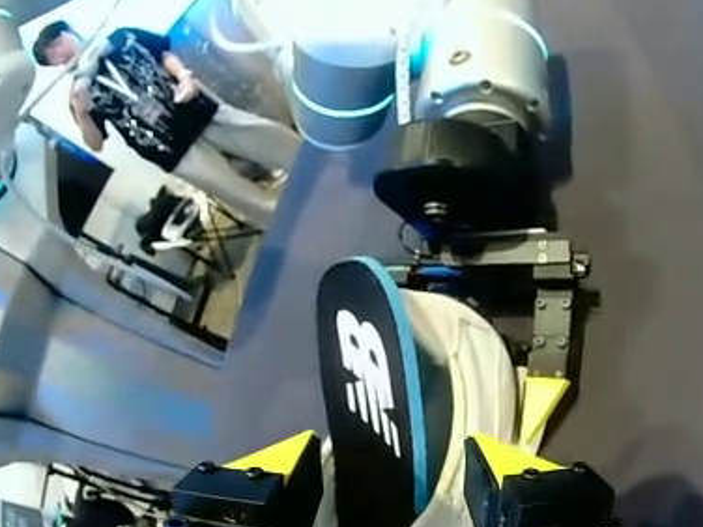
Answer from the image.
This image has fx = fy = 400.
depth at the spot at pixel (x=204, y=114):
148.0 cm.
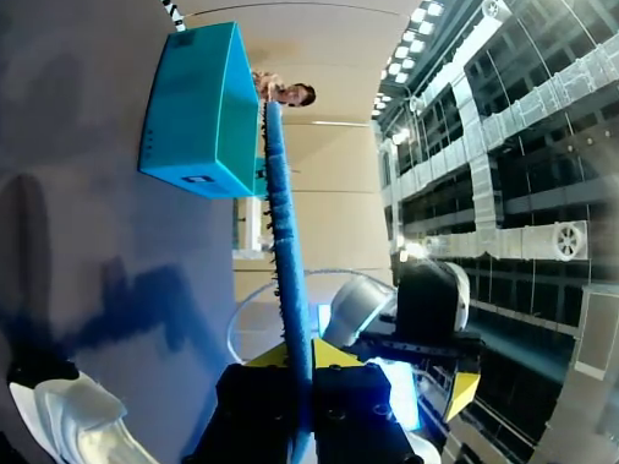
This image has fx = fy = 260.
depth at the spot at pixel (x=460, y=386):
13.6 cm.
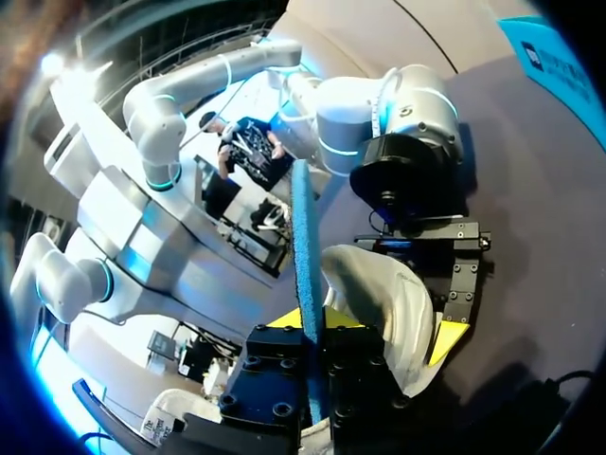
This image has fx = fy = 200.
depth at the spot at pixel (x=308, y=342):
8.2 cm.
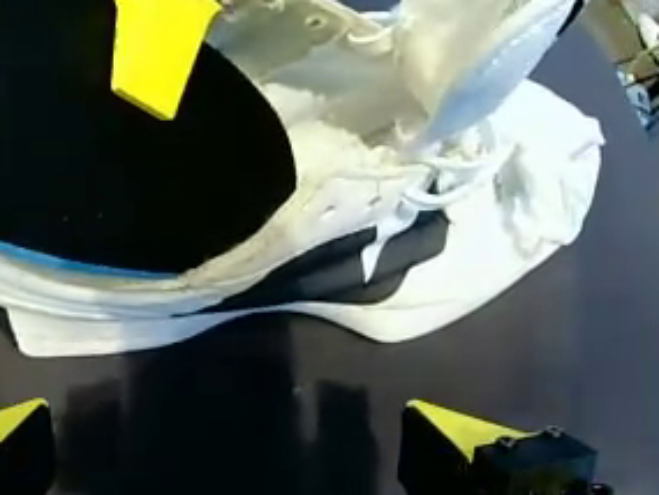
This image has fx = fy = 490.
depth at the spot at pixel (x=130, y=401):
18.3 cm.
